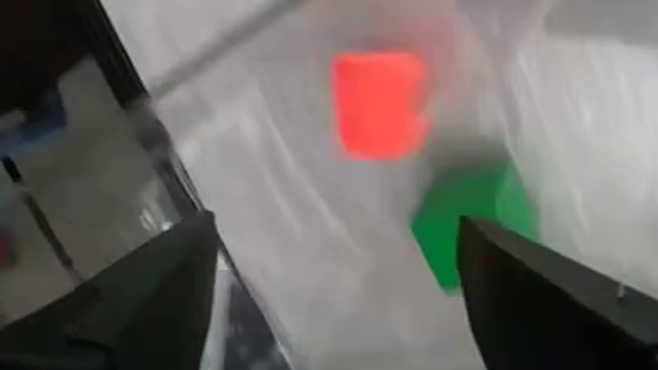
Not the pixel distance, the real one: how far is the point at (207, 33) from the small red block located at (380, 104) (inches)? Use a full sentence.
As the crow flies, the point at (207, 33) to the small red block located at (380, 104) is 3.6 inches.
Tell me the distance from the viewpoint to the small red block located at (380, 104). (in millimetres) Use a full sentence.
From the viewpoint of this photo, the small red block located at (380, 104) is 195 millimetres away.
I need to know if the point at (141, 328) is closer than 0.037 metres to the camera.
no
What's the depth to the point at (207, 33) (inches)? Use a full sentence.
The distance between the lens and the point at (207, 33) is 9.3 inches.
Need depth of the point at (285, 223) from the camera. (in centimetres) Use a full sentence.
The point at (285, 223) appears at a camera distance of 26.3 centimetres.
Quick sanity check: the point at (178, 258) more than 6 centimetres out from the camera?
yes
